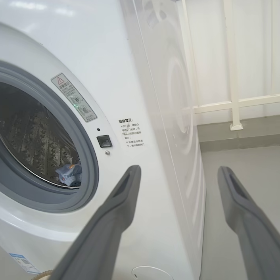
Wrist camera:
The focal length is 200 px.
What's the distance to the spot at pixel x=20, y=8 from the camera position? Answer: 26.5 cm.
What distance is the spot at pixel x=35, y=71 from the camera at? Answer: 31.9 cm.
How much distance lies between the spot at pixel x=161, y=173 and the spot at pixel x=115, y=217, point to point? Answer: 24.4 cm.
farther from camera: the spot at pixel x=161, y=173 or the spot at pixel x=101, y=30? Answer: The spot at pixel x=161, y=173.
